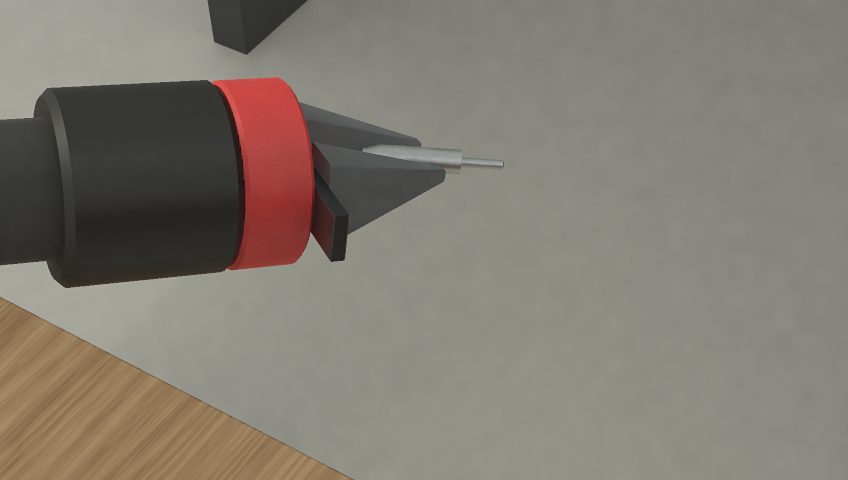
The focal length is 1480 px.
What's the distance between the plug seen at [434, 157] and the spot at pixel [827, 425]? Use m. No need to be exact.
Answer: 1.6 metres
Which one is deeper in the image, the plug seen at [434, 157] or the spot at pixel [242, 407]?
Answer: the spot at pixel [242, 407]
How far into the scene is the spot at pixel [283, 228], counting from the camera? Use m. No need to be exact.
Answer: 0.5 metres
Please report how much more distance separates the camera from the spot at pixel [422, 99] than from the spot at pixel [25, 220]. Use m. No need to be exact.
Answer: 2.1 metres
